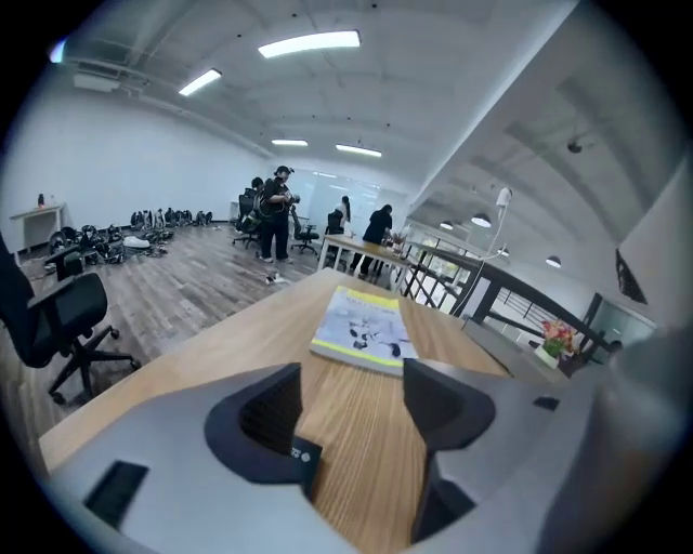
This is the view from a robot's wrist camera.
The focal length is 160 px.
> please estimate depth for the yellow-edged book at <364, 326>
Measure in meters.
0.33 m
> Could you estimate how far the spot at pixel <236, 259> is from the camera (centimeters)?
229 cm
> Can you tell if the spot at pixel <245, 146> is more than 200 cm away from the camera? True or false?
true
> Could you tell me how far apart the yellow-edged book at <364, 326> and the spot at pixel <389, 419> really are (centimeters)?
18 cm
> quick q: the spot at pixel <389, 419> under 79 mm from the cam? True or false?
false
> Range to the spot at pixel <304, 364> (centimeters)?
22 cm
